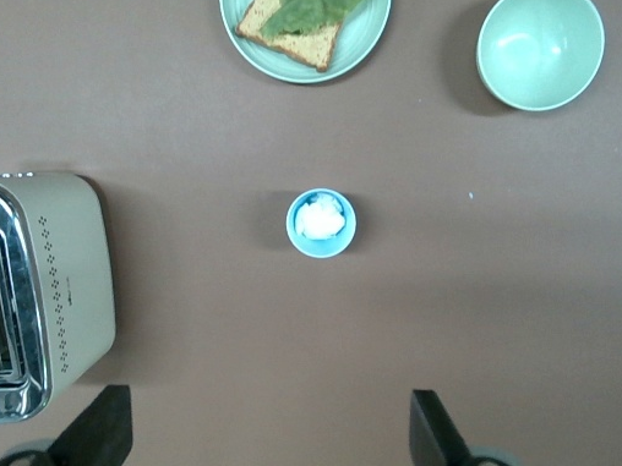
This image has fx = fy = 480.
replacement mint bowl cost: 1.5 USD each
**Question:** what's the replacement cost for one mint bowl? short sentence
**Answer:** A replacement mint bowl costs 1.5 USD.

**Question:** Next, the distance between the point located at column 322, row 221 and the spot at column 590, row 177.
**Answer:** Approximately 33.8 centimeters

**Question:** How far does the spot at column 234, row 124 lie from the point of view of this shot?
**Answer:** Approximately 59.2 centimeters

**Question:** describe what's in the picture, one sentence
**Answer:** A top-down view of a grey-brown surface with a pale toaster on the left, a small blue cup holding something white in the middle, a plate with bread and greens at the top, an empty mint-green bowl at the upper right, and dark gripper fingers at the bottom edge.

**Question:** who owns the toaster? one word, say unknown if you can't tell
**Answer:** Unknown

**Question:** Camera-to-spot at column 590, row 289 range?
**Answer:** Approximately 61.1 centimeters

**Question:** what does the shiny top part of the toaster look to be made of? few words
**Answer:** Polished metal, probably steel

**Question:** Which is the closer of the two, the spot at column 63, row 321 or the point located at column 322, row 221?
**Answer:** The spot at column 63, row 321

